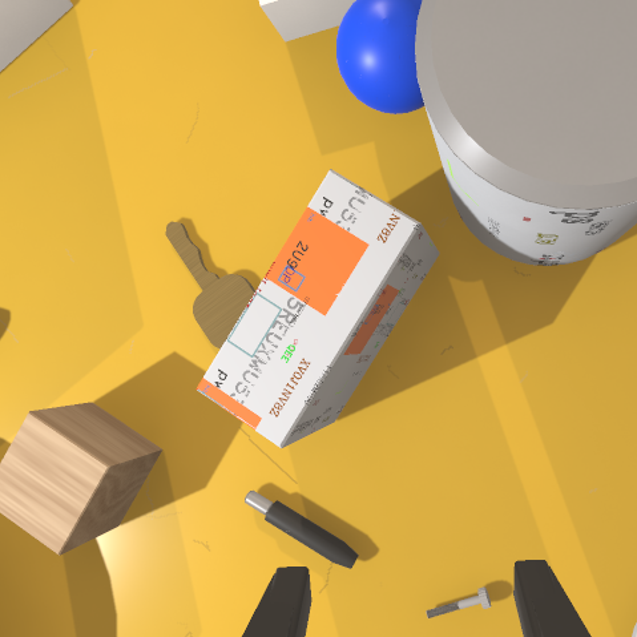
Side offset from my fingertips to the block seen at (x=71, y=475)? Report lengths in centimeters.
Left by 11.9cm.
Compute the lateral displacement of the key from the center of the fingertips. Report lengths in centimeters.
Left by 7.6cm.
Whether the plug is to the gripper's right.
Nope.
